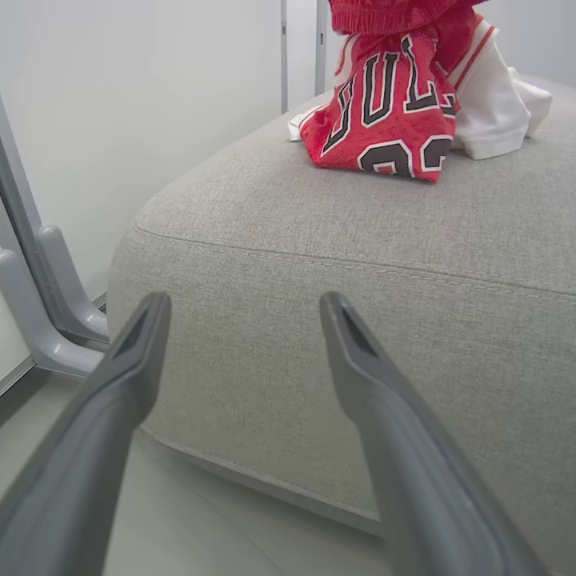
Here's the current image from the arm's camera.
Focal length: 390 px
Query: I'm curious how wide the red lettered jersey is. Tell me briefly.
Result: It measures about 3.8 in.
Query: When you look at this picture and think about how far things are from the camera, which would you say is nearer, the red lettered jersey or the light grey fabric seat? Tell me briefly.
Result: The light grey fabric seat, by the look of it.
